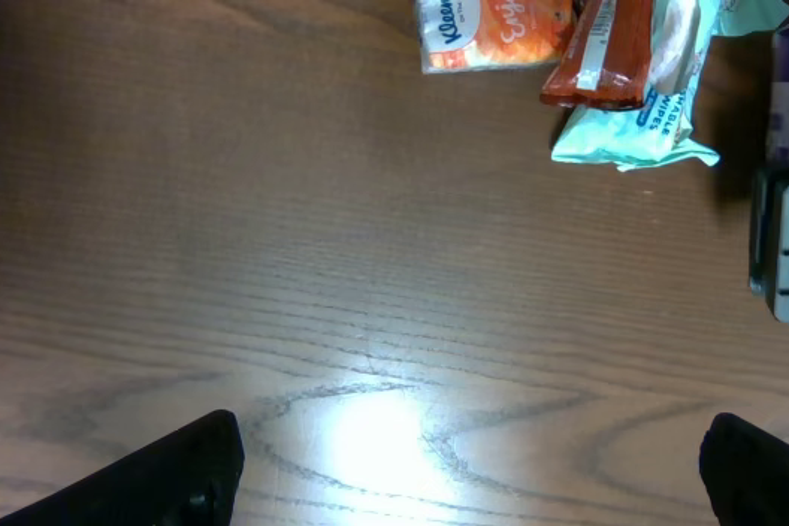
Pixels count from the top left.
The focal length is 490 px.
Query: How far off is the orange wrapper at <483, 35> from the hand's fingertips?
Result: Straight-line range from the fingertips to the orange wrapper at <483, 35>: 0.189 metres.
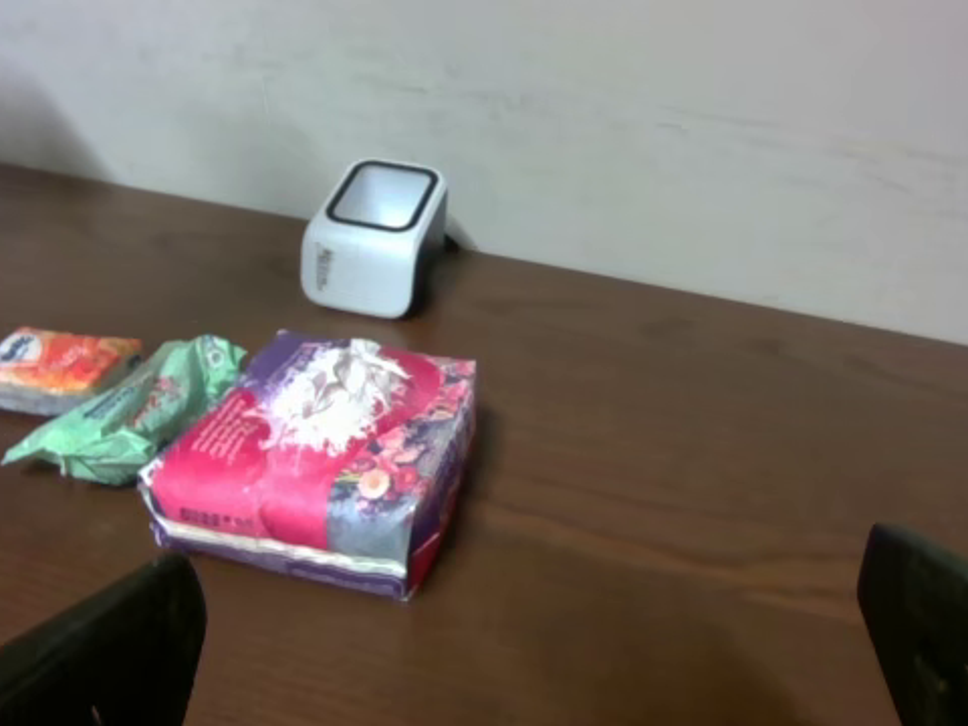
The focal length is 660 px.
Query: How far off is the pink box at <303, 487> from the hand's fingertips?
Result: Straight-line range from the fingertips to the pink box at <303, 487>: 0.190 metres.
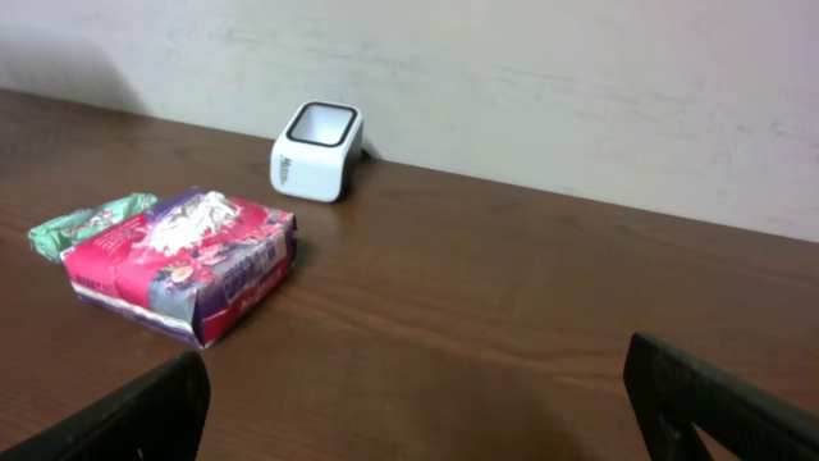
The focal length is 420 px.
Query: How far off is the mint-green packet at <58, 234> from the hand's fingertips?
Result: Straight-line range from the fingertips to the mint-green packet at <58, 234>: 0.377 metres.
